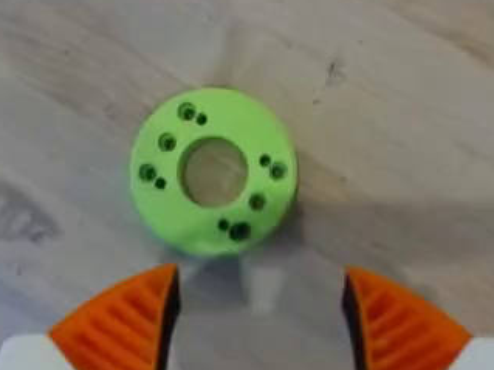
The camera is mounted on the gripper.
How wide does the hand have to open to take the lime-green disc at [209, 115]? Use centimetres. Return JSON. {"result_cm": 9}
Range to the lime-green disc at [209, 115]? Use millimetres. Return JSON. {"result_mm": 298}
